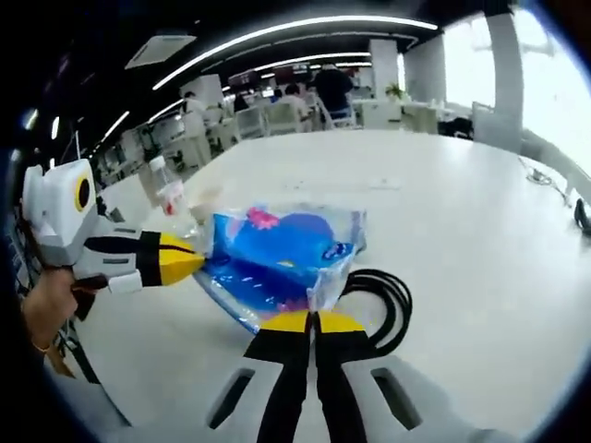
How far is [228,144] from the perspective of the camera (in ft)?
10.092

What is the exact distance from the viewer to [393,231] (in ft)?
0.963

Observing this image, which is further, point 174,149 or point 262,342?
point 174,149

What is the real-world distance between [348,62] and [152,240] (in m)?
6.050

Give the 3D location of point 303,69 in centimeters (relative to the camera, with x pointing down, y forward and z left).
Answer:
(-253.8, 246.4, 7.4)

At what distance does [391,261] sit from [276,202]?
10.24 inches

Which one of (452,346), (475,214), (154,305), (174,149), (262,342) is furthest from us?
(174,149)

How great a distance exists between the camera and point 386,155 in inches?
21.64

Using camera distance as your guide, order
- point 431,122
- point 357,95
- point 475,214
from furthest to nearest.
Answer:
point 357,95 > point 431,122 > point 475,214

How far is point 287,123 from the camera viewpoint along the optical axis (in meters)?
2.321

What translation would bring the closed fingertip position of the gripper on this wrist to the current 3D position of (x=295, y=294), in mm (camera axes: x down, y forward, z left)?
(-6, 2, 20)

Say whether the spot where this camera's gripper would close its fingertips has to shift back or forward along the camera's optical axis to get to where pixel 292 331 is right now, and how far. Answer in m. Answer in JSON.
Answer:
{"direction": "back", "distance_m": 0.044}

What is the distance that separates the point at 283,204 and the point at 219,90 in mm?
5727

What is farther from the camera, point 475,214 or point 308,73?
point 308,73

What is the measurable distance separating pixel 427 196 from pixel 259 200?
37.0cm

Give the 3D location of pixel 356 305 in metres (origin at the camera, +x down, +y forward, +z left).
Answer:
(0.095, 0.208, -0.057)

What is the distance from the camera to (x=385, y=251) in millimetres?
266

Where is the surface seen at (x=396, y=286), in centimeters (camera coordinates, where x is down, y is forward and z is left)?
(7.5, 21.0, -10.7)

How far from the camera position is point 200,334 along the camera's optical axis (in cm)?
19.2

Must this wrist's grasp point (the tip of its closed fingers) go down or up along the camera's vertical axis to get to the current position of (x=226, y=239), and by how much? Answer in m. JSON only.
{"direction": "up", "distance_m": 0.041}

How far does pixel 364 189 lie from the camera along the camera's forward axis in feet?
1.326

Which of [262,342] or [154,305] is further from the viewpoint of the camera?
[154,305]

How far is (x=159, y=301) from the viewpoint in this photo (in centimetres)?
23.4

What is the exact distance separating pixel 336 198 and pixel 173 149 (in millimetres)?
4713

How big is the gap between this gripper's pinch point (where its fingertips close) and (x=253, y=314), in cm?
5.4

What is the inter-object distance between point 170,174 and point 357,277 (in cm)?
37.1

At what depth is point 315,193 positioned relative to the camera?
41.6 cm
